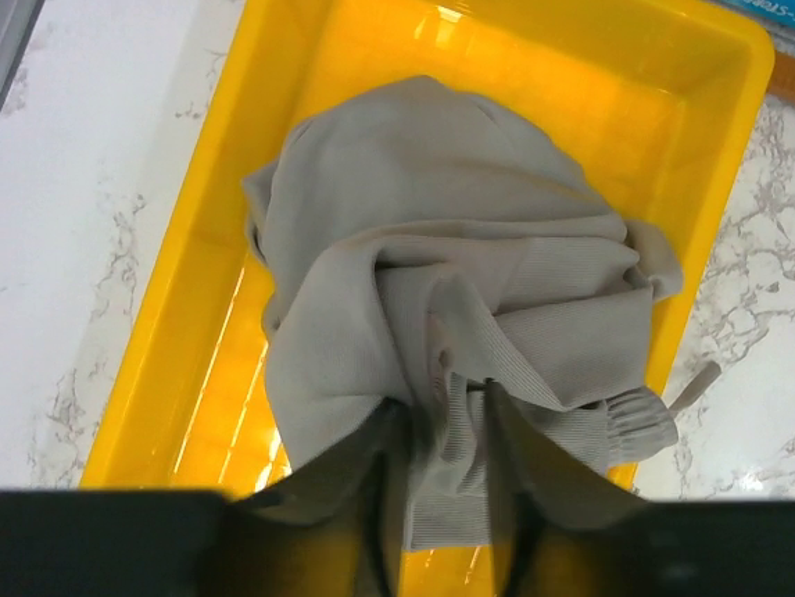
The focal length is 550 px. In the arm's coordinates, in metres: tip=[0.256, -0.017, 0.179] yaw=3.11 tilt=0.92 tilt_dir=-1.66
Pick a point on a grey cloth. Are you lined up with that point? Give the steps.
Grey cloth: pixel (441, 251)
Spot straight below the gripper: (445, 397)
Gap right in the image ≈ 0.001 m
Gap up in the image ≈ 0.046 m
Image right, in the arm's axes = (cos(yaw), sin(yaw)) = (cos(3.11), sin(3.11)) = (-1.000, 0.032)
Image up, in the arm's axes = (-sin(yaw), cos(yaw)) = (-0.032, -1.000)
Move = gap right * image right + gap up * image up = 0.001 * (-1.000, 0.032) + 0.046 * (-0.032, -1.000) = (-0.002, -0.046) m
New position = tip + move = (0.256, -0.017) + (-0.002, -0.046) = (0.254, -0.063) m
Length of the move = sqrt((-0.002)^2 + (-0.046)^2) = 0.046 m
Lined up (within 0.02 m)? 0.046 >= 0.02, so no
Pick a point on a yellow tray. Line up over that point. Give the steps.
Yellow tray: pixel (645, 83)
Spot straight below the gripper: (445, 397)
Gap right in the image ≈ 0.127 m
Gap up in the image ≈ 0.169 m
Image right, in the arm's axes = (cos(yaw), sin(yaw)) = (cos(3.11), sin(3.11)) = (-1.000, 0.032)
Image up, in the arm's axes = (-sin(yaw), cos(yaw)) = (-0.032, -1.000)
Move = gap right * image right + gap up * image up = 0.127 * (-1.000, 0.032) + 0.169 * (-0.032, -1.000) = (-0.132, -0.165) m
New position = tip + move = (0.256, -0.017) + (-0.132, -0.165) = (0.124, -0.182) m
Length of the move = sqrt((-0.132)^2 + (-0.165)^2) = 0.211 m
Lined up before moving (within 0.02 m)? 0.211 >= 0.02, so no
